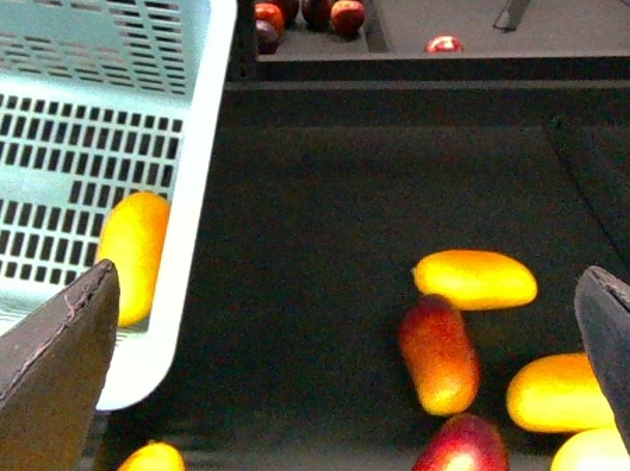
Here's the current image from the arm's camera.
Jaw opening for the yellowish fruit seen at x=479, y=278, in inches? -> Roughly 2.4 inches.
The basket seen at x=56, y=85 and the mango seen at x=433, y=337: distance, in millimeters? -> approx 436 millimeters
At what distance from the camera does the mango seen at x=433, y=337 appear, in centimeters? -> 50.4 centimeters.
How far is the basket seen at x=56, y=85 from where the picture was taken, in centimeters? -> 55.4 centimeters or so.
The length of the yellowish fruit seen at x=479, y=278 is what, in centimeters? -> Probably 12.4 centimeters.
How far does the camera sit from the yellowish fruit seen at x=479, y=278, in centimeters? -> About 57.2 centimeters from the camera.
